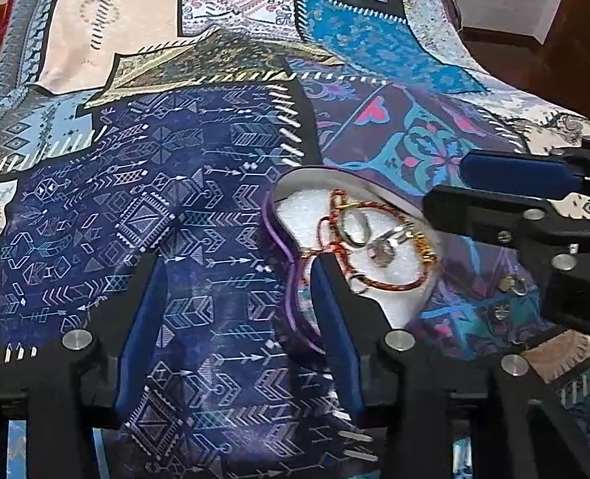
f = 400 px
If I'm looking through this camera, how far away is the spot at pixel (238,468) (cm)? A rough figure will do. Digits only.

15

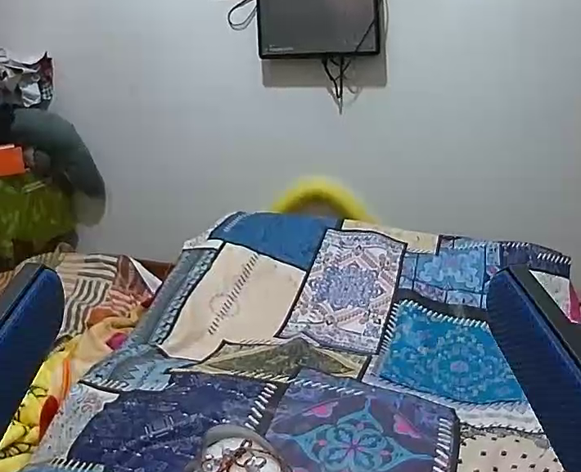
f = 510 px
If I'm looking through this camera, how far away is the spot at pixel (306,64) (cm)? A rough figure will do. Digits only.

161

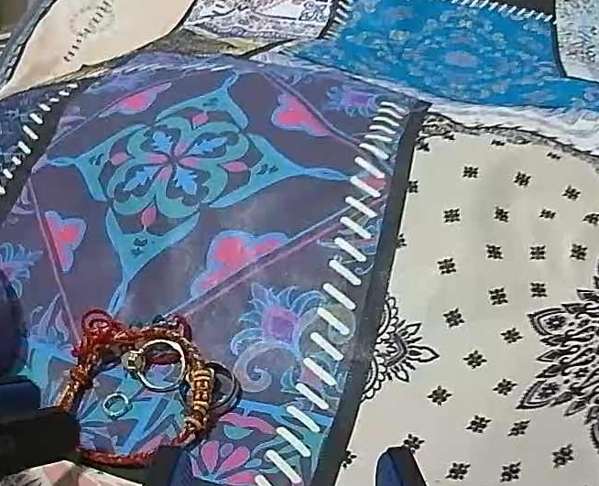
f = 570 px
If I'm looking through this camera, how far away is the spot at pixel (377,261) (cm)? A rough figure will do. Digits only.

22

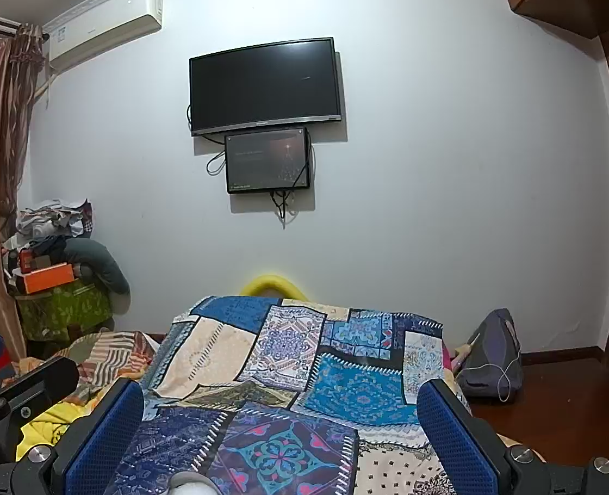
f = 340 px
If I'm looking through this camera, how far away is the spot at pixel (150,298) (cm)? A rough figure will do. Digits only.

180

